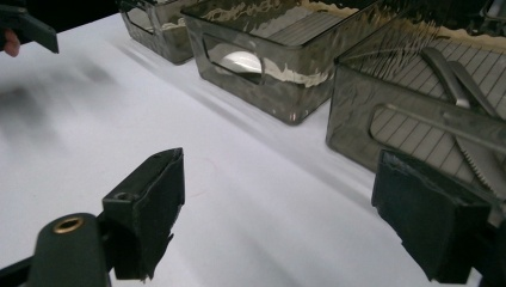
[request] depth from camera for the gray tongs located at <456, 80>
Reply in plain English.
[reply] Depth: 25.7 centimeters.
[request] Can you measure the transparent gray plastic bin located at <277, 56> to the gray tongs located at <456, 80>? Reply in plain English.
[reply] My estimate is 19.4 centimeters.
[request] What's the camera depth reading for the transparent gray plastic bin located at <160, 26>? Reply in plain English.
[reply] The transparent gray plastic bin located at <160, 26> sits about 30.9 centimeters away.
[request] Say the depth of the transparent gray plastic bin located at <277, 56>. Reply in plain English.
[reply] 19.7 centimeters, roughly.
